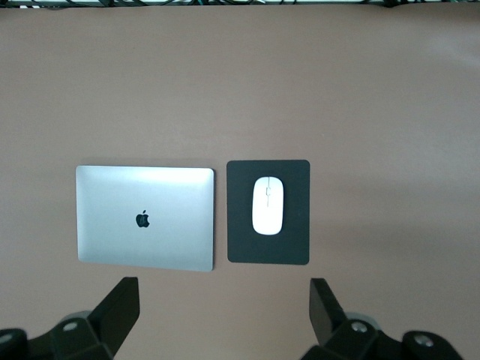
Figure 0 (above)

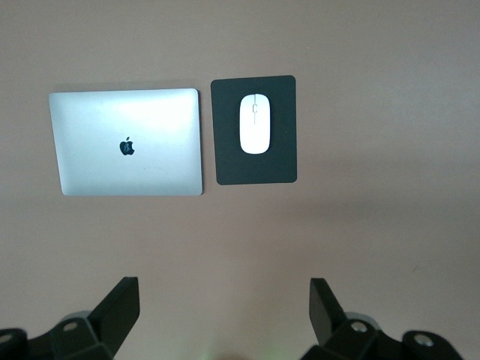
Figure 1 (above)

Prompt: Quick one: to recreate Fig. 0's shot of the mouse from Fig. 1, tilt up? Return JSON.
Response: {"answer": "yes"}

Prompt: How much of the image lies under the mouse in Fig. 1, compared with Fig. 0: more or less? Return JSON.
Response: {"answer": "more"}

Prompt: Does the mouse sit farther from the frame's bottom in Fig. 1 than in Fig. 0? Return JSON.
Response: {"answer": "yes"}

